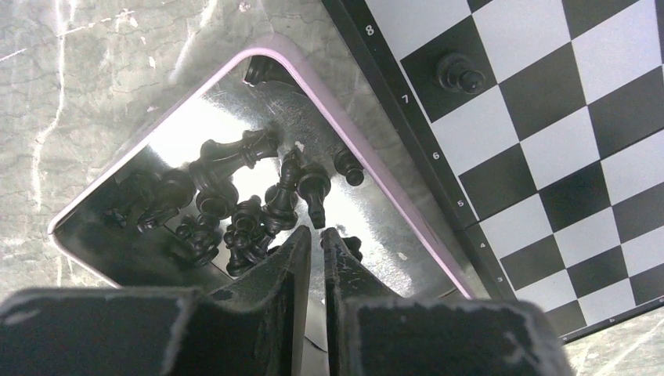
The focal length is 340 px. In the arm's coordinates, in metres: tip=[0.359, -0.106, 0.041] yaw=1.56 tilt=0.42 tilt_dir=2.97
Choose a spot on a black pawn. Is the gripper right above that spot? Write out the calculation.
Black pawn: at (314, 186)
Where the gripper would land: (315, 205)
Error right in the image ≈ 0.000 m
Error up in the image ≈ 0.012 m
Image right, in the arm's axes = (cos(yaw), sin(yaw)) = (cos(1.56), sin(1.56)) = (0.011, 1.000)
Image up, in the arm's axes = (-sin(yaw), cos(yaw)) = (-1.000, 0.011)
Move = error right * image right + error up * image up = 0.000 * (0.011, 1.000) + 0.012 * (-1.000, 0.011) = (-0.012, 0.000) m
New position = tip + move = (0.359, -0.106) + (-0.012, 0.000) = (0.347, -0.106) m
Distance to move = sqrt((-0.012)^2 + 0.000^2) = 0.012 m
Lined up (within 0.02 m)? 0.012 < 0.02, so yes
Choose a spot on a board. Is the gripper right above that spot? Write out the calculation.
Board: at (535, 152)
Where the gripper would land: (315, 205)
Error right in the image ≈ 0.106 m
Error up in the image ≈ 0.028 m
Image right, in the arm's axes = (cos(yaw), sin(yaw)) = (cos(1.56), sin(1.56)) = (0.011, 1.000)
Image up, in the arm's axes = (-sin(yaw), cos(yaw)) = (-1.000, 0.011)
Move = error right * image right + error up * image up = 0.106 * (0.011, 1.000) + 0.028 * (-1.000, 0.011) = (-0.027, 0.106) m
New position = tip + move = (0.359, -0.106) + (-0.027, 0.106) = (0.332, 0.000) m
Distance to move = sqrt((-0.027)^2 + 0.106^2) = 0.109 m
Lined up (within 0.02 m)? 0.109 >= 0.02, so no
